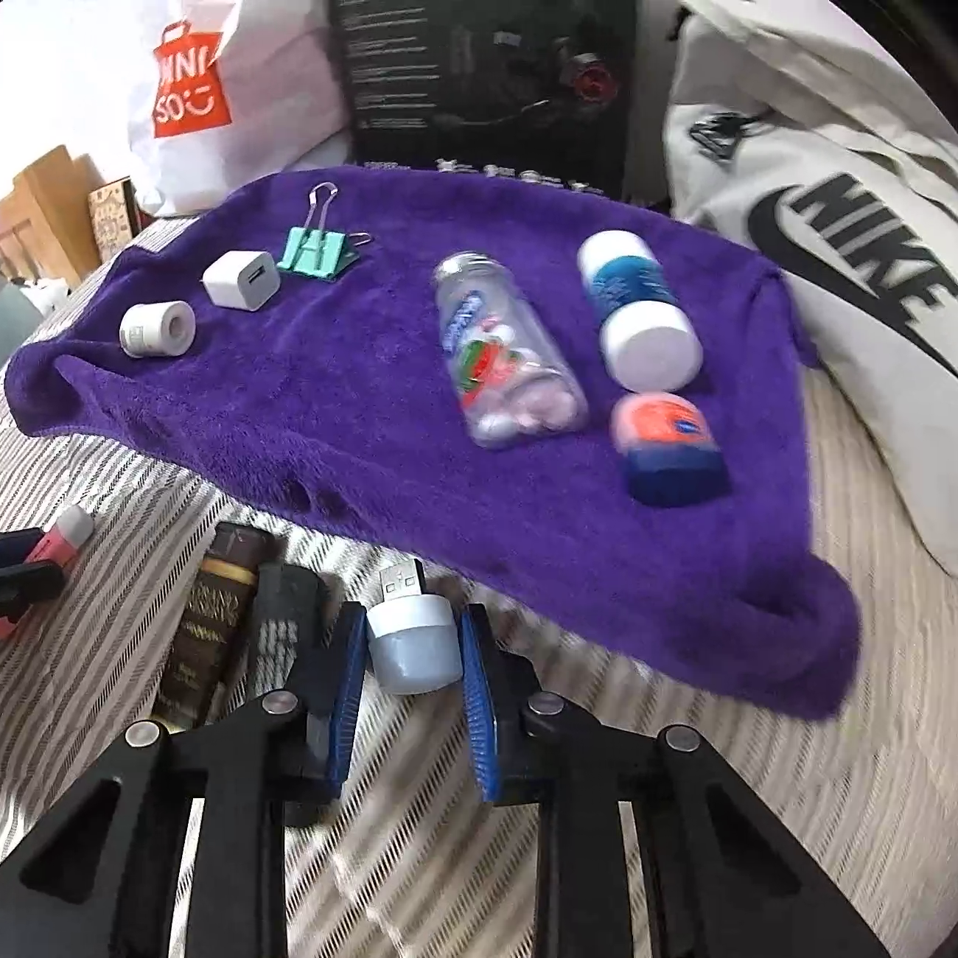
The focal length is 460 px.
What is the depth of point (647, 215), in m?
0.18
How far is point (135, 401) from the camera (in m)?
0.14
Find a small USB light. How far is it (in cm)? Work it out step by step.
Location: (410, 634)
Edges: (367, 633), (454, 621)
Size in the image = sqrt((454 - 367)**2 + (633 - 621)**2) = 88 px
True size ~ 2.1 cm
Distance = focal length * true size / size in the image = 460 * 2.1 / 88 = 11.0 cm
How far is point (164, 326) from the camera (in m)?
0.18
